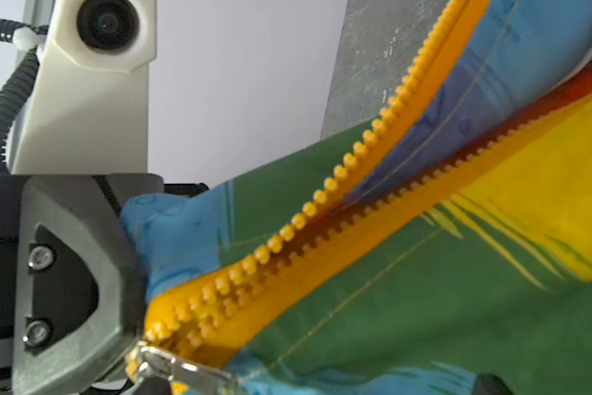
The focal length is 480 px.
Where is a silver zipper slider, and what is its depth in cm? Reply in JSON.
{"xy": [210, 382], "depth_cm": 9.9}
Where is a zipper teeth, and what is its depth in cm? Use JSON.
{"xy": [215, 305], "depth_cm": 10.1}
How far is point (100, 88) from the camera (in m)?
0.18
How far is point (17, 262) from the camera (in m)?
0.16
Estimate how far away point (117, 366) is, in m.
0.12
